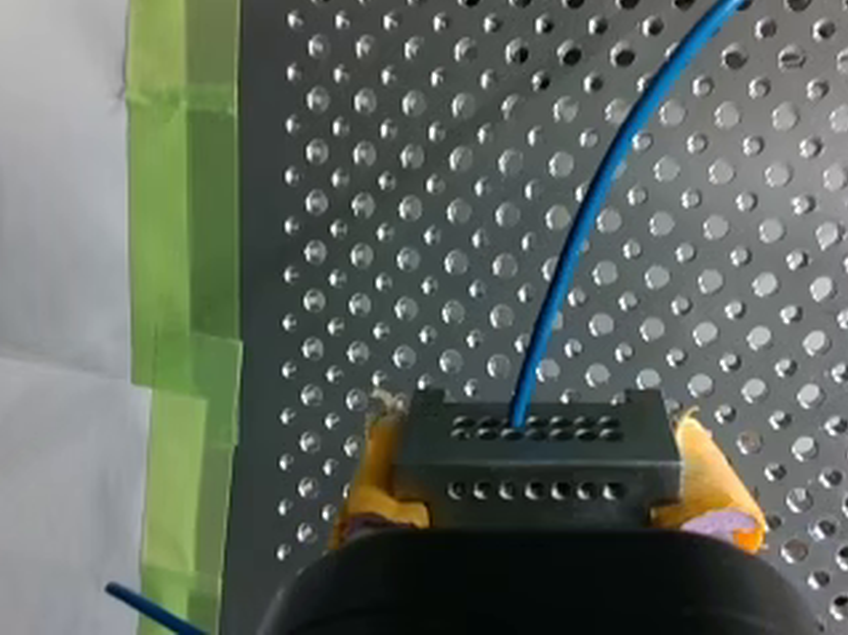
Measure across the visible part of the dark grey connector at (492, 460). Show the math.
True span ≈ 4.4 cm
Edges: (393, 460), (678, 460)
Span in the image = 678 - 393 = 285 px
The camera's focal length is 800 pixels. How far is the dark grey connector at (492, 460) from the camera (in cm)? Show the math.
Distance from the camera = focal length × true span / span in the image = 800 × 4.4 / 285 = 12.4 cm
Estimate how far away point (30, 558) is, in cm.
38.6
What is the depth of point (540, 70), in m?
0.306
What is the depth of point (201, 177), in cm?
33.7
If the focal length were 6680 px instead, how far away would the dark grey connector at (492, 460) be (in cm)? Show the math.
Distance from the camera = focal length × true span / span in the image = 6680 × 4.4 / 285 = 103.1 cm
